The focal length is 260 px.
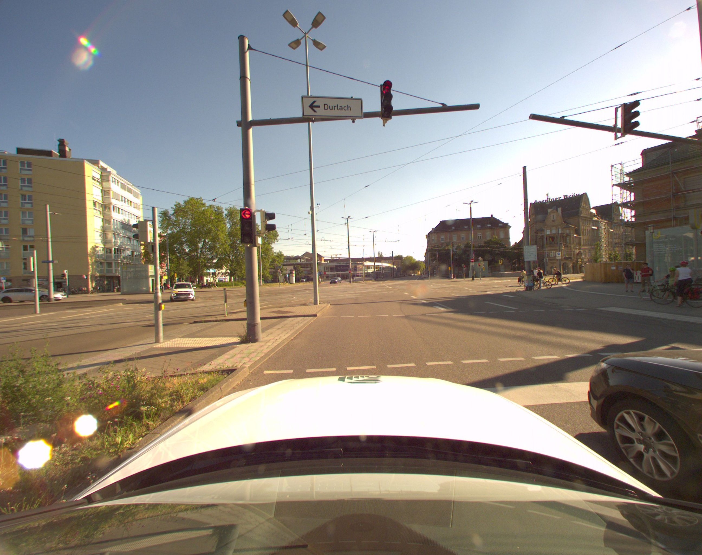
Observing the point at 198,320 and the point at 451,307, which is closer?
the point at 198,320

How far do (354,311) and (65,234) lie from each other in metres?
59.3

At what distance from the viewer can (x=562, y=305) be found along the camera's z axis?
13.2 m

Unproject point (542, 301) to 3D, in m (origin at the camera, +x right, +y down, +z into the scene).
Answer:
(10.48, 1.43, 14.74)

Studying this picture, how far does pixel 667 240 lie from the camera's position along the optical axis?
62.6ft

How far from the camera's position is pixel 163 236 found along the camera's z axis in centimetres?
5425

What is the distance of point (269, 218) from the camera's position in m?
6.37

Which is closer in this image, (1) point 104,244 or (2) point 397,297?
(2) point 397,297

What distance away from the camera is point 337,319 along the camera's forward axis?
9.56 metres

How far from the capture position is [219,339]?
22.5 ft

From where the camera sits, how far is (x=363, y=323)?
8709 mm

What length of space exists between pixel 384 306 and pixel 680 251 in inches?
875

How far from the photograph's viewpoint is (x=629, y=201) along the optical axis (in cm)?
2623

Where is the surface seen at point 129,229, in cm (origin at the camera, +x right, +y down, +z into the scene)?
(-4858, -987, 5628)

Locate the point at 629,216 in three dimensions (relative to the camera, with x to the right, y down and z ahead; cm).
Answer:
(2723, -583, 2611)

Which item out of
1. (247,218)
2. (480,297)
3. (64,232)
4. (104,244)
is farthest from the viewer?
(104,244)

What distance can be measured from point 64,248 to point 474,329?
64407 mm

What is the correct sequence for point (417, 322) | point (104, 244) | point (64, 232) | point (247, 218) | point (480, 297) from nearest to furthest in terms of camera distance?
point (247, 218) → point (417, 322) → point (480, 297) → point (64, 232) → point (104, 244)

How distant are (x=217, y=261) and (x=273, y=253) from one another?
1435cm

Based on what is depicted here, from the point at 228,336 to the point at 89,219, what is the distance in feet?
194

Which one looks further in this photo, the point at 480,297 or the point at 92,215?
the point at 92,215

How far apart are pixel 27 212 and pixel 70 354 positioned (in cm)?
6109

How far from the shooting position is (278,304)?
15602 mm
